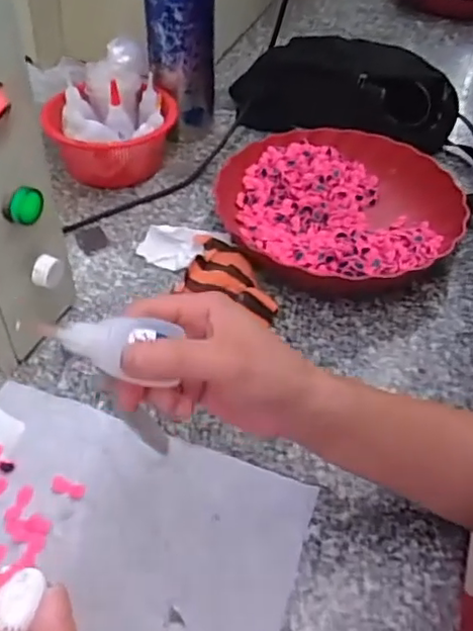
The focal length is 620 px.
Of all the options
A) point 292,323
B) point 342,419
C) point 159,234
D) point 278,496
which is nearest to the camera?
point 342,419

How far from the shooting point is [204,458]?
46.3 cm

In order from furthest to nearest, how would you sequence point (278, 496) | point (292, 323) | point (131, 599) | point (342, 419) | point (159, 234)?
point (159, 234), point (292, 323), point (278, 496), point (131, 599), point (342, 419)

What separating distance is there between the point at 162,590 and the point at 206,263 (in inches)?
11.65

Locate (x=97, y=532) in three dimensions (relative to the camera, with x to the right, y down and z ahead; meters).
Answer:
(-0.093, 0.144, 0.420)

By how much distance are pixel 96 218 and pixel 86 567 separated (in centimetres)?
37.1

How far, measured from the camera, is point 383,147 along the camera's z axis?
69.2cm

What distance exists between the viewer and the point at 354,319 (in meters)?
0.567

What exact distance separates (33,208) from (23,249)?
0.053 m

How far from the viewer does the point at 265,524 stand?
431mm

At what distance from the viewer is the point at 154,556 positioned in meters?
0.411

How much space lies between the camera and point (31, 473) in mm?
448

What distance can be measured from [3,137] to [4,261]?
113mm

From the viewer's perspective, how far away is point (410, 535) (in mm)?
431

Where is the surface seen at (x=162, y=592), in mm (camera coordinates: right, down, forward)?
(-47, 172, 397)

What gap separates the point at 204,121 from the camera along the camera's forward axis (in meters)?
0.780

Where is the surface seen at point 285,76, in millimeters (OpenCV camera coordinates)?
(60, -294, 739)

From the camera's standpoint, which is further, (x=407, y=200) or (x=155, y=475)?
(x=407, y=200)

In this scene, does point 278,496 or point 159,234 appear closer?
point 278,496

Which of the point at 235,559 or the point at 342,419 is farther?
the point at 235,559

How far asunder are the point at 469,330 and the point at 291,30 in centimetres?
69.9

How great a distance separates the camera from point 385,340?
21.66 inches

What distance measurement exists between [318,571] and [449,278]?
319 mm
